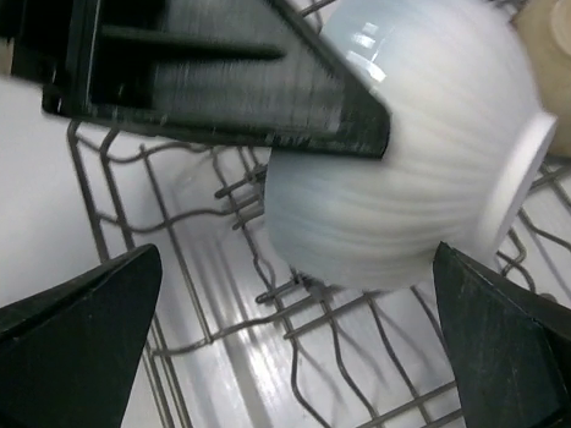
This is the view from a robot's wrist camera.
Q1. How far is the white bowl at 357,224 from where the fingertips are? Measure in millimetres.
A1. 25

